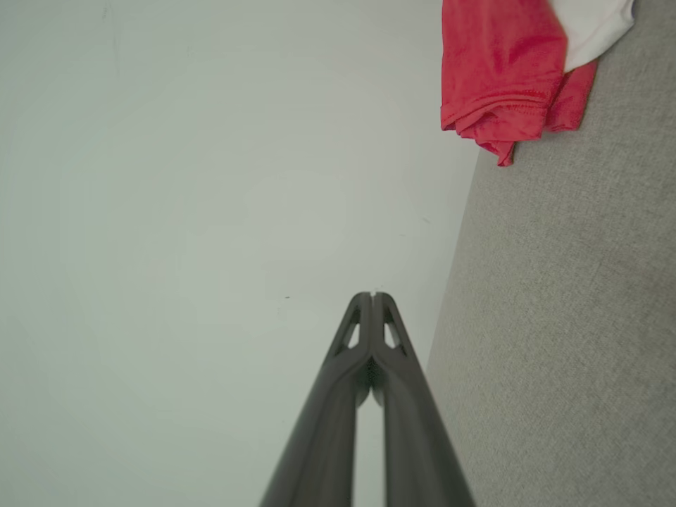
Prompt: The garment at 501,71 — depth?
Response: The camera is 17.8 cm from the garment at 501,71.

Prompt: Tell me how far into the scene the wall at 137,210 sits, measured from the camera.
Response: The depth is 46.6 cm.

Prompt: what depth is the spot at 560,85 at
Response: It's 16.4 cm away.

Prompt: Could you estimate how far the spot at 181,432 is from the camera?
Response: Depth: 54.8 cm.

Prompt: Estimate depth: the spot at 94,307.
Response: 51.4 cm, roughly.

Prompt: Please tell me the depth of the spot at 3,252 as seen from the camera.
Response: It's roughly 55.0 cm from the lens.

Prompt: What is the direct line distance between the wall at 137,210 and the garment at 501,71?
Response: About 44.8 cm, straight-line.

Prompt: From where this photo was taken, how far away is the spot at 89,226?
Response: Its depth is about 48.7 cm.

